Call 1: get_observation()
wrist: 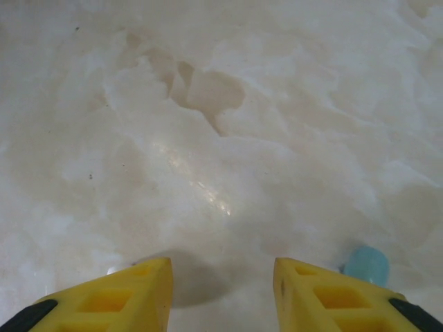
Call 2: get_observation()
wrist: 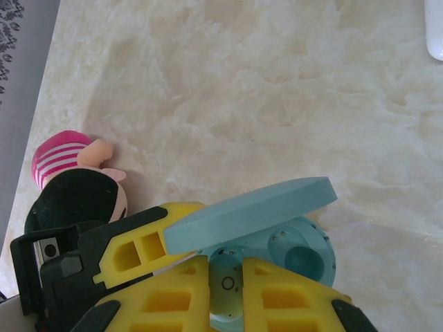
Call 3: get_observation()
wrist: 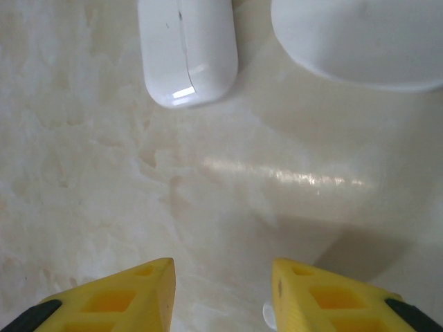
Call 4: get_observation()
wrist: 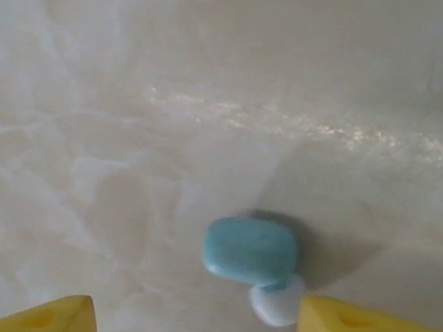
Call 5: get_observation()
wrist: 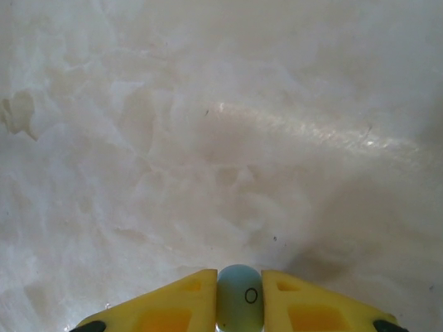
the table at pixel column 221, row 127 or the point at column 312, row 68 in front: The point at column 312, row 68
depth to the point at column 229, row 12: 10.6 centimeters
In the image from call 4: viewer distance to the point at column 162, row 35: 12.6 centimeters
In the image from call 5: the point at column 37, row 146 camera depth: 18.9 centimeters
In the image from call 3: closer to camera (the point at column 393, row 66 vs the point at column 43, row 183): The point at column 393, row 66
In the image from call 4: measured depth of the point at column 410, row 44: 10.0 centimeters
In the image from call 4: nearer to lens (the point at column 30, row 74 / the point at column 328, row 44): The point at column 328, row 44
